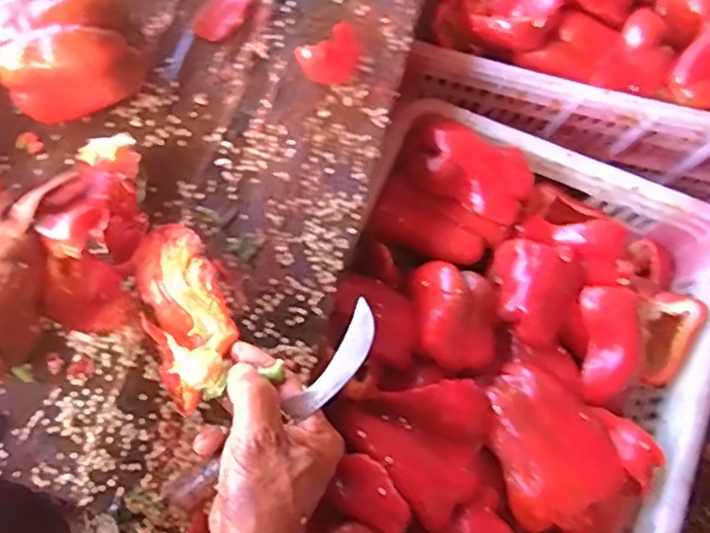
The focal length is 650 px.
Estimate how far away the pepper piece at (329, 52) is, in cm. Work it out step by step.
Edge pixels: (304, 74), (359, 42)
Real size ≈ 5.7 cm
Size in the image = √((359 − 304)² + (74 − 42)²) = 64 px
Depth = focal length × real size ÷ size in the image = 650 × 5.7 ÷ 64 = 57.9 cm
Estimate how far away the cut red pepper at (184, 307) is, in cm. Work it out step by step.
Edge pixels: (156, 226), (212, 398)
Real size ≈ 12.4 cm
Size in the image = √((212 − 156)² + (398 − 226)²) = 181 px
Depth = focal length × real size ÷ size in the image = 650 × 12.4 ÷ 181 = 44.5 cm
